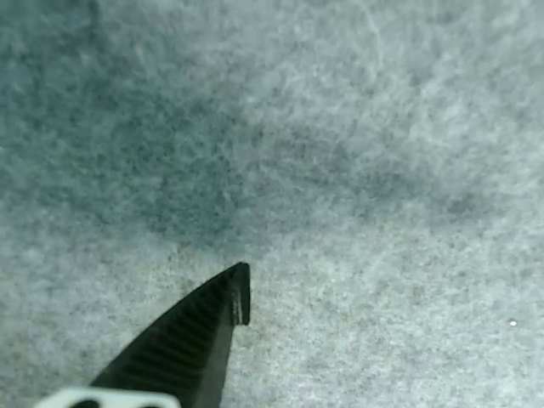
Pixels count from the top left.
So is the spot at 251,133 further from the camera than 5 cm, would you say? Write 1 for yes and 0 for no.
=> 1
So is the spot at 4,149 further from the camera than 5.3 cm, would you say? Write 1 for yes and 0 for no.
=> 1
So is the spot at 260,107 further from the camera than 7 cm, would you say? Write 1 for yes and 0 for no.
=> 1
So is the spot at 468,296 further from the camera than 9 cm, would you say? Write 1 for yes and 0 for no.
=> 1
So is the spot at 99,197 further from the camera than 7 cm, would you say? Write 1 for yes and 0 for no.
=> 1
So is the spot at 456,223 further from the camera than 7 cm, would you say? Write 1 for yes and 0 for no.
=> 1
